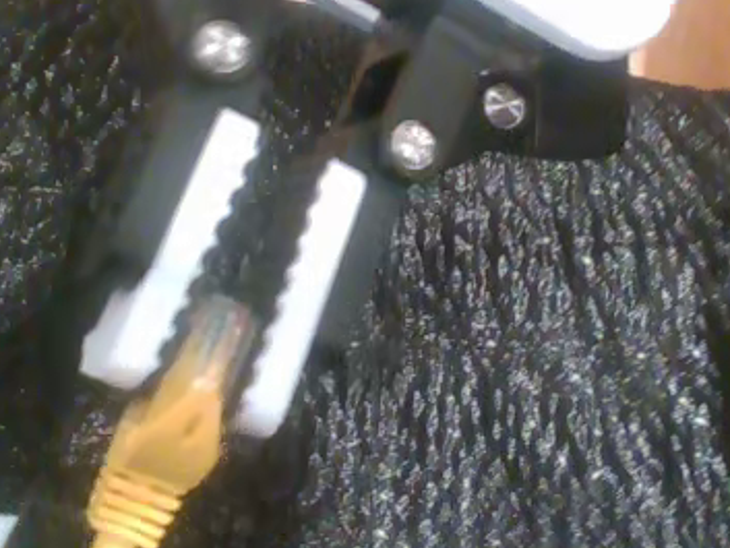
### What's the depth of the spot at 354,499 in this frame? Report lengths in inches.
~18.3 in

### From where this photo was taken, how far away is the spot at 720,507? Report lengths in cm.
~49.2 cm

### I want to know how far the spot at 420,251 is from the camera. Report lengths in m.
~0.489 m

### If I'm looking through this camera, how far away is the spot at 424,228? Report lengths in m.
~0.492 m

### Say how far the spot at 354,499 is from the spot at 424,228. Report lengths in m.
~0.107 m

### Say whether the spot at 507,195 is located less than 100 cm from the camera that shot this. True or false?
true

